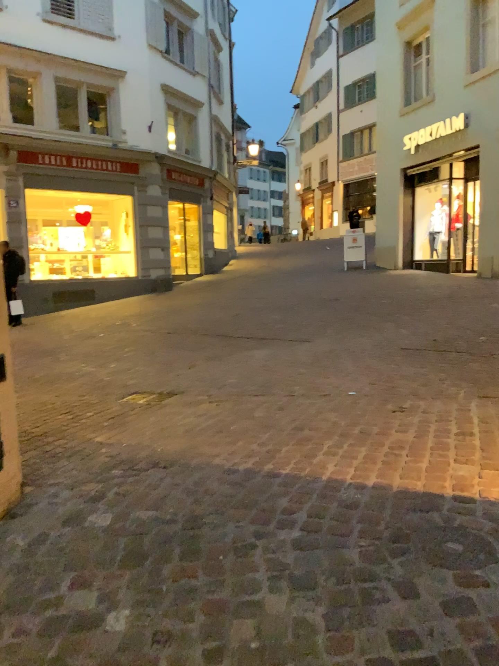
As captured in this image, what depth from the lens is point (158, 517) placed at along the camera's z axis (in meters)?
2.42

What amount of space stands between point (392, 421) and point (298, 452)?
787 mm

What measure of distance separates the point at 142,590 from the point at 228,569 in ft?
1.01

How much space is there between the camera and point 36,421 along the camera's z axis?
13.6ft

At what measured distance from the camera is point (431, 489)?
2.51 m

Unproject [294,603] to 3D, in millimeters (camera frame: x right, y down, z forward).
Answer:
(148, 906, 1800)

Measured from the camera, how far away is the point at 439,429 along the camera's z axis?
331cm

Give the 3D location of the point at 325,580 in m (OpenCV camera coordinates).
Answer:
(0.26, 0.88, 1.90)

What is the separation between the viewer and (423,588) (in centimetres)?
183

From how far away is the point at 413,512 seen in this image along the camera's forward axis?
2299mm

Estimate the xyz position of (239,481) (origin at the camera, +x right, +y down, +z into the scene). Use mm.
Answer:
(-47, 781, 2771)

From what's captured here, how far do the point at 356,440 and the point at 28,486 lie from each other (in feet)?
5.96

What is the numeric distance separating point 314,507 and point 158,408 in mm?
2158

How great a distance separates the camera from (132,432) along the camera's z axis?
3740 mm

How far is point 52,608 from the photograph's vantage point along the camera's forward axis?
6.06 ft

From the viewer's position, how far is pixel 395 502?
2.41 metres

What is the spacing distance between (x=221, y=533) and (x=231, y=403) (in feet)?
6.86
